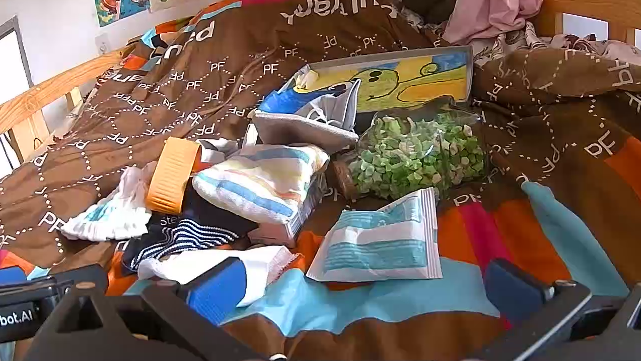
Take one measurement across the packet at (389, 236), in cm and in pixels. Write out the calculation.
Real span: about 9.9 cm
Edges: (322, 242), (437, 233)
Span in the image = sqrt((437 - 322)^2 + (242 - 233)^2) = 115 px
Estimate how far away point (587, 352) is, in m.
0.05
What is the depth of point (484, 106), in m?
0.53
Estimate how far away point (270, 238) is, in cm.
37.1
